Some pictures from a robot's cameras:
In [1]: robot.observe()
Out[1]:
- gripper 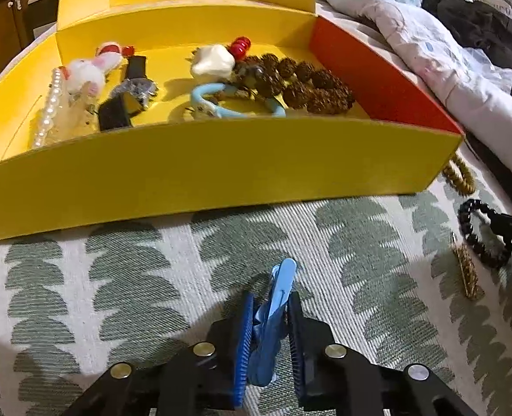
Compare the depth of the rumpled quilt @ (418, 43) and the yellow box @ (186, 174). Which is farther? the rumpled quilt
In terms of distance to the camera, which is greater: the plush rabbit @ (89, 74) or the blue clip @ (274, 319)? the plush rabbit
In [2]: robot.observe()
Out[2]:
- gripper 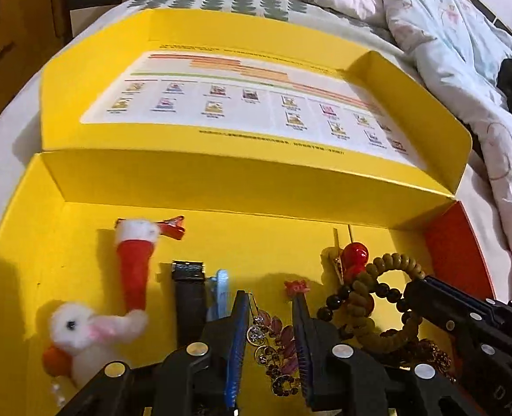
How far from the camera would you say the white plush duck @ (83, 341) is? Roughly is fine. about 10 centimetres
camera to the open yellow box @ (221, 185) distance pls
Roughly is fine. about 17 centimetres
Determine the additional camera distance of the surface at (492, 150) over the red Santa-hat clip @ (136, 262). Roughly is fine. about 15 centimetres
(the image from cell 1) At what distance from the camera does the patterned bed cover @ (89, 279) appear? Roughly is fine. about 12 centimetres
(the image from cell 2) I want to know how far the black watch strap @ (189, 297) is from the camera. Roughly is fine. about 14 centimetres
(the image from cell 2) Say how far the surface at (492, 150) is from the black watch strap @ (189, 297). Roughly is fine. about 44 centimetres
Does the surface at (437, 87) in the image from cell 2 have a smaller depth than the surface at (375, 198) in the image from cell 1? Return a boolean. false
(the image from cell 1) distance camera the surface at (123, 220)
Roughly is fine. about 14 centimetres
